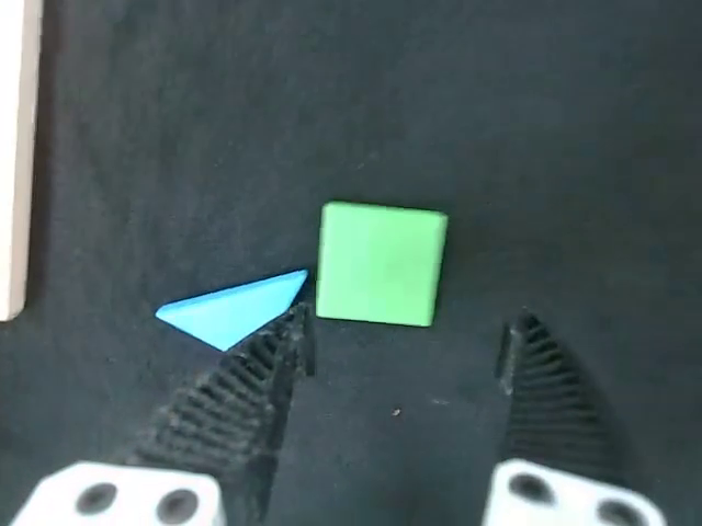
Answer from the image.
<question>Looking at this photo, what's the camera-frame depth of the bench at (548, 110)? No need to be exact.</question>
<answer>about 15 centimetres</answer>
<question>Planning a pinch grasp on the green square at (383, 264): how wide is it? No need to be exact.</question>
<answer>about 4 centimetres</answer>
